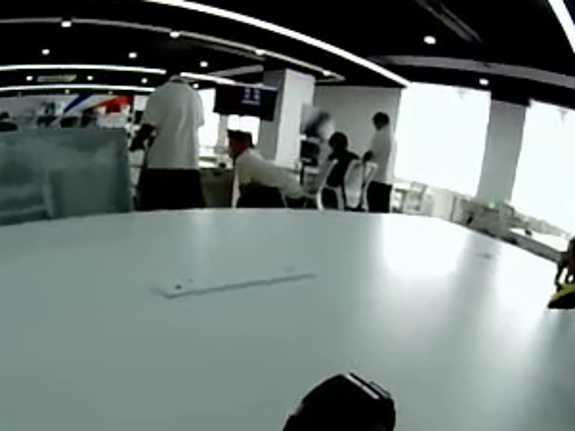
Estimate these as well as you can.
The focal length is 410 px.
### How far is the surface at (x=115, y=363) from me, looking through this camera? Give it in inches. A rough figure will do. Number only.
15

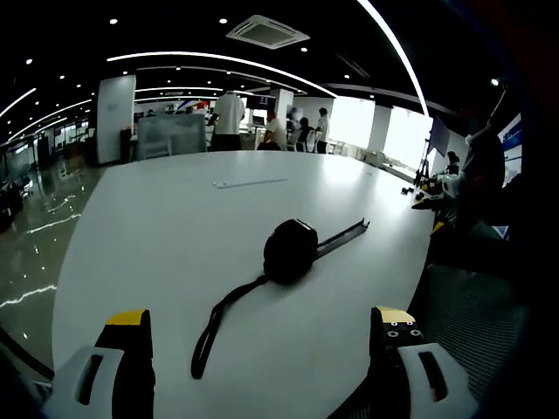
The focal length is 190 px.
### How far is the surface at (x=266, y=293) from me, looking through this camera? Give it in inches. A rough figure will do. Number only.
10

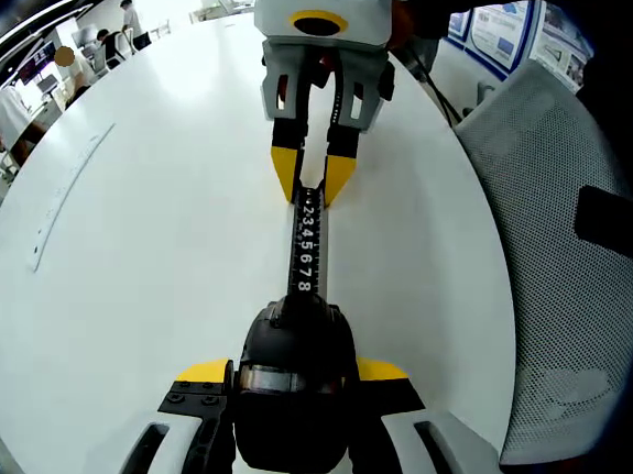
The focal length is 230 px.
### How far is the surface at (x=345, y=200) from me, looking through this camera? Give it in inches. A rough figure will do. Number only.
8

